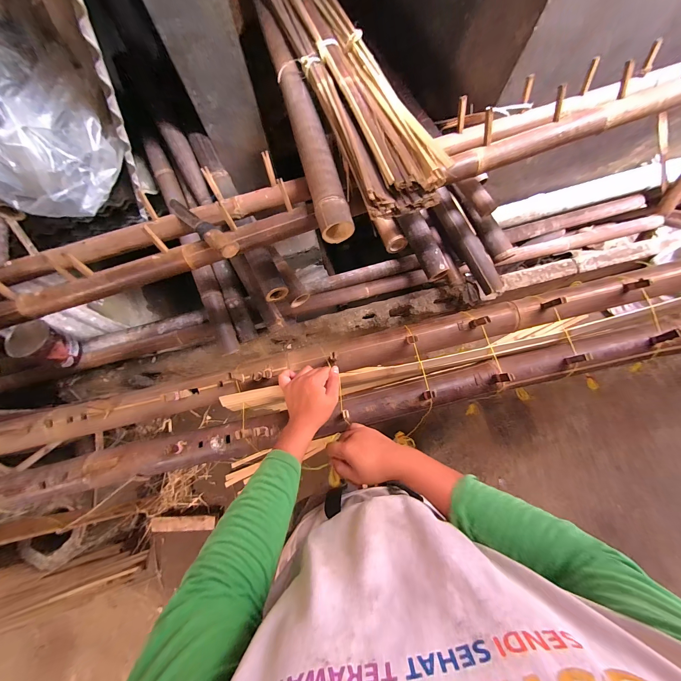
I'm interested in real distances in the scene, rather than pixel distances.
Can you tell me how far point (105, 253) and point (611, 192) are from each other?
2242mm

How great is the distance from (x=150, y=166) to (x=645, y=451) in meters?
2.58

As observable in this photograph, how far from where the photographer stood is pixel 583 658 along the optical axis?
0.584 ft

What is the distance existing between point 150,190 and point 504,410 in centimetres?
188.9

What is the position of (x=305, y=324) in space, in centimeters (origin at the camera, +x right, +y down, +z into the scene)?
(-15.9, -7.3, 128.7)

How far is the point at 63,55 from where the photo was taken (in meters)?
0.82

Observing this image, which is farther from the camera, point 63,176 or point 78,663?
point 78,663

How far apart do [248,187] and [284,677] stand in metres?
1.40

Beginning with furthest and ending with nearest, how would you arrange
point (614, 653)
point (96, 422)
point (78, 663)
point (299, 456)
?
point (78, 663), point (96, 422), point (299, 456), point (614, 653)

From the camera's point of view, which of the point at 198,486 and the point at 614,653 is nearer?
the point at 614,653

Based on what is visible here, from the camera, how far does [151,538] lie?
1239mm

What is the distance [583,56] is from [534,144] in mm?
424

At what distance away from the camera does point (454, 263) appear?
1.15 m

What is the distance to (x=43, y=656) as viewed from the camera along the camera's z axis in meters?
1.08

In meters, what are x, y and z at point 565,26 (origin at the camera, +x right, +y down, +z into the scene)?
(0.580, -0.807, 0.737)

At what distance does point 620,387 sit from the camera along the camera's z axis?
4.852ft

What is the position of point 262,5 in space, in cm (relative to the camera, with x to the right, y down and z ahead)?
(-22.3, -96.2, 82.4)

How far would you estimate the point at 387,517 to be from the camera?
1.285 feet

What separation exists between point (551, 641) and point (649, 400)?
75.28 inches

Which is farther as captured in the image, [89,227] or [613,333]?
[89,227]

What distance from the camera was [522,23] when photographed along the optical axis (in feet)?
2.49

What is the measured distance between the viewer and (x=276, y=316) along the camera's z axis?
1.14 meters

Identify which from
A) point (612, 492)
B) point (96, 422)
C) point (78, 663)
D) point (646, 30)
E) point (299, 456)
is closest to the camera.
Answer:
point (299, 456)
